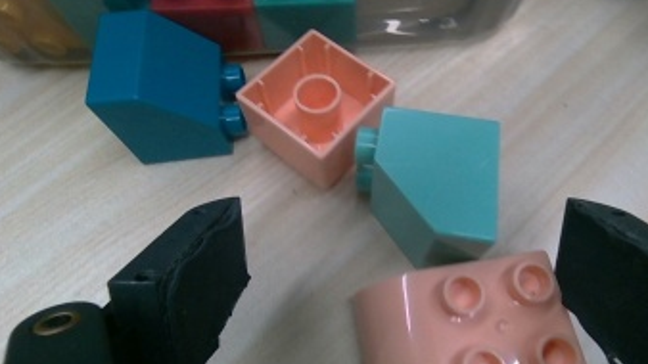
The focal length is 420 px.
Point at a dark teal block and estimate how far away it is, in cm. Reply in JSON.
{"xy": [154, 83], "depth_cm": 11.0}
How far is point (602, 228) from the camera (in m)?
0.075
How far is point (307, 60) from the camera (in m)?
0.125
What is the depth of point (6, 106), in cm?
14.2
